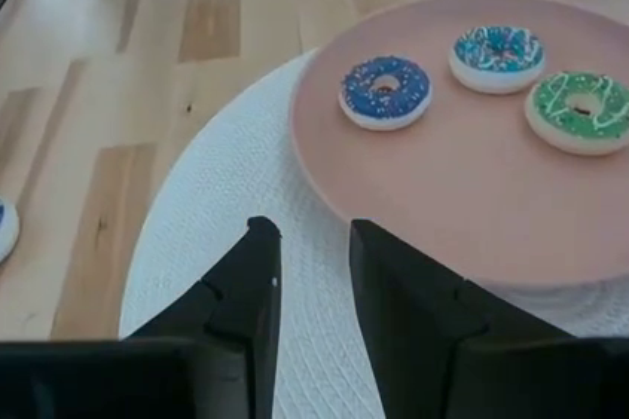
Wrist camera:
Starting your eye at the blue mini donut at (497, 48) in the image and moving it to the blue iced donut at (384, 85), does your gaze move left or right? Left
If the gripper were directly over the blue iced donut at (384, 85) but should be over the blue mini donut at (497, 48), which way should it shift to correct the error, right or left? Right
